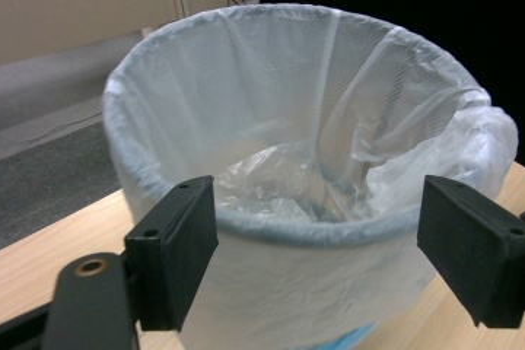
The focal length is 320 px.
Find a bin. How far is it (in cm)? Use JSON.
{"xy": [290, 98], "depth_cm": 32.9}
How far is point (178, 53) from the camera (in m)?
0.24
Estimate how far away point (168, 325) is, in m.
0.07
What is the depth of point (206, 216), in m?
0.09
